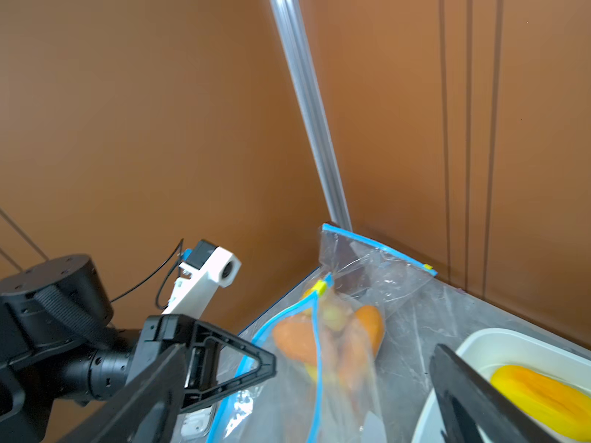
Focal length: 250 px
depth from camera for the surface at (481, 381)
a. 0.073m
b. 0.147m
a

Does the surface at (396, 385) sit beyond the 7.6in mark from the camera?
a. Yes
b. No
a

